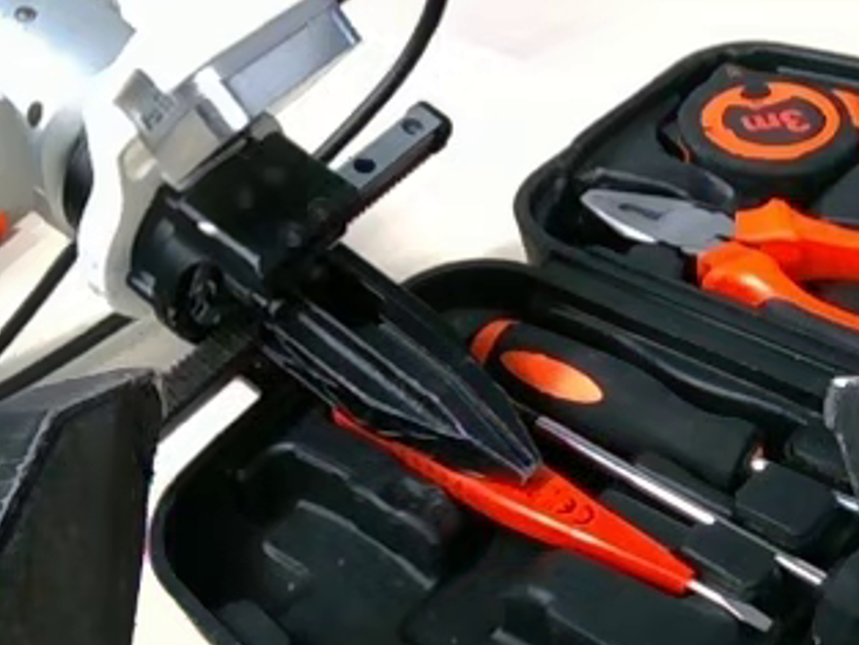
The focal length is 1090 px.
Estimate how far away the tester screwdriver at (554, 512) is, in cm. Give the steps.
Actual size ≈ 1.6 cm
Edges: (541, 543), (569, 480)
Size in the image = √((569 - 541)² + (543 - 480)²) = 69 px
Distance = focal length × actual size / size in the image = 1090 × 1.6 / 69 = 25.3 cm
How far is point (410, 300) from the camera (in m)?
0.273
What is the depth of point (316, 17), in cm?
23.0
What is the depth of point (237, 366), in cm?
27.5
